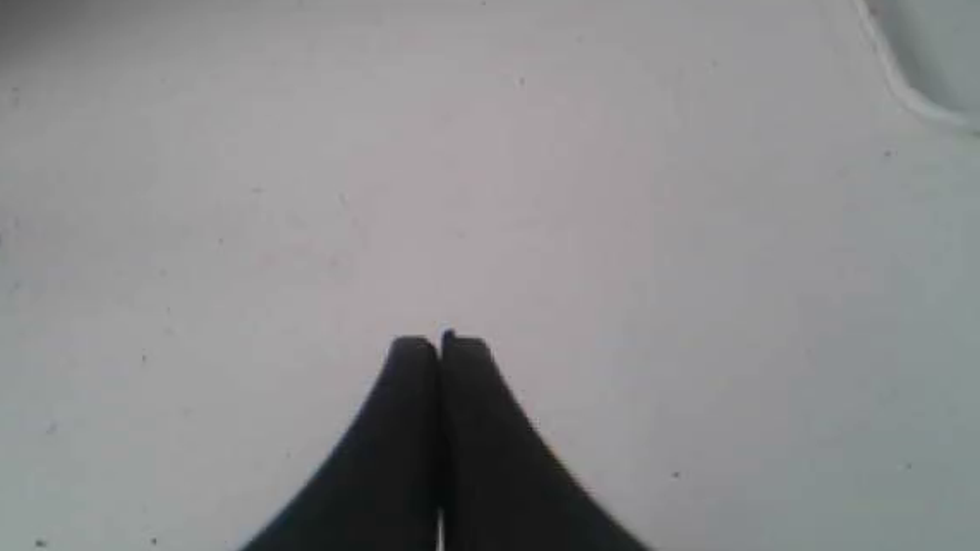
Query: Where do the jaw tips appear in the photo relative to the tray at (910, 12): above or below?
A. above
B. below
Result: B. below
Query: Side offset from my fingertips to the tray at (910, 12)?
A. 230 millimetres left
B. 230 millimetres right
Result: B. 230 millimetres right
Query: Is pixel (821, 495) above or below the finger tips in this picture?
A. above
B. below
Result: B. below
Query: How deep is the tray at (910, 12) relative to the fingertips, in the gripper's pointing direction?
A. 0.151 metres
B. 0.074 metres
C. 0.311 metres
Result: C. 0.311 metres
